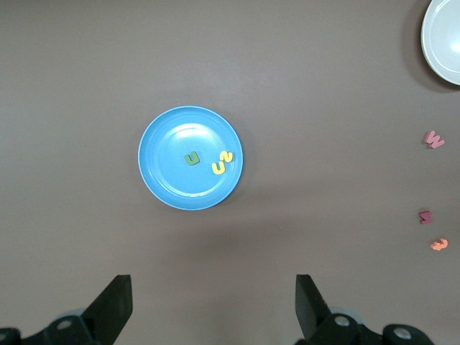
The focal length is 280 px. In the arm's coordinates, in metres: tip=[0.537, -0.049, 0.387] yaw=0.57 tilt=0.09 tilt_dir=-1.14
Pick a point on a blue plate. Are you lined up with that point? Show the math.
Blue plate: at (190, 151)
Spot straight below the gripper: (229, 173)
Offset right in the image ≈ -0.074 m
Offset up in the image ≈ 0.044 m
Image right, in the arm's axes = (cos(yaw), sin(yaw)) = (cos(0.57), sin(0.57)) = (0.842, 0.540)
Image up, in the arm's axes = (-sin(yaw), cos(yaw)) = (-0.540, 0.842)
Move = offset right * image right + offset up * image up = -0.074 * (0.842, 0.540) + 0.044 * (-0.540, 0.842) = (-0.086, -0.003) m
Goal = tip + move = (0.537, -0.049) + (-0.086, -0.003) = (0.451, -0.052) m
Distance to move = sqrt((-0.086)^2 + (-0.003)^2) = 0.086 m
Lined up (within 0.02 m)? 0.086 >= 0.02, so no
